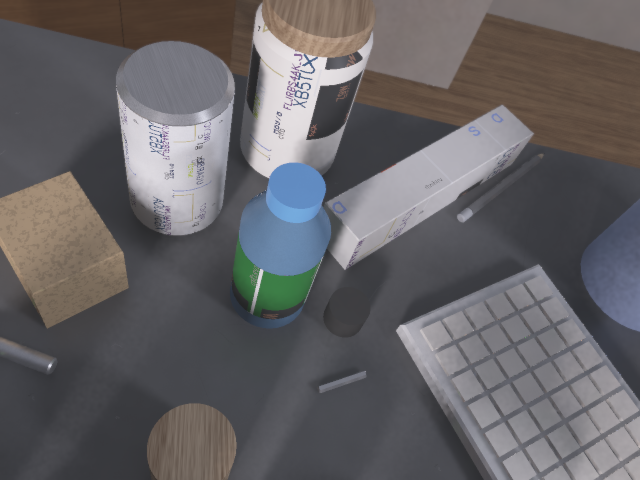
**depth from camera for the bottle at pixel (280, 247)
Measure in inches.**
12.8 inches.

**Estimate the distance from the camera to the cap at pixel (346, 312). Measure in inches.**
15.7 inches.

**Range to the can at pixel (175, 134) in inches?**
13.1 inches.

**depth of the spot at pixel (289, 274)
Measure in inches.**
13.4 inches.

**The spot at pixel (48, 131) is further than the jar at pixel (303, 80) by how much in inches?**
3.0 inches.

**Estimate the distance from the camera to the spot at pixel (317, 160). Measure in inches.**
17.7 inches.

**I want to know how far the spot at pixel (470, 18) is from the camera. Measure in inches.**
67.5 inches.

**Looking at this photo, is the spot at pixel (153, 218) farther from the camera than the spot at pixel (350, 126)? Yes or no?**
No.

